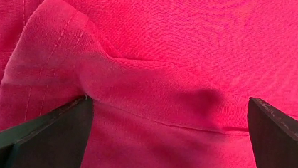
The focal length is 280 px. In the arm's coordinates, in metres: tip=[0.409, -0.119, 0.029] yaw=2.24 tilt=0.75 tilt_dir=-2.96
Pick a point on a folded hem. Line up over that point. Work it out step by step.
Folded hem: at (62, 51)
Spot straight below the gripper: (161, 97)
Offset right in the picture ≈ -0.049 m
Offset up in the picture ≈ 0.030 m
Picture right, in the arm's axes = (cos(yaw), sin(yaw)) = (cos(2.24), sin(2.24)) = (-0.620, 0.784)
Picture up, in the arm's axes = (-sin(yaw), cos(yaw)) = (-0.784, -0.620)
Move = offset right * picture right + offset up * picture up = -0.049 * (-0.620, 0.784) + 0.030 * (-0.784, -0.620) = (0.007, -0.057) m
New position = tip + move = (0.409, -0.119) + (0.007, -0.057) = (0.416, -0.176) m
Length of the move = sqrt(0.007^2 + (-0.057)^2) = 0.057 m
Already lined up (within 0.02 m)? 0.057 >= 0.02, so no
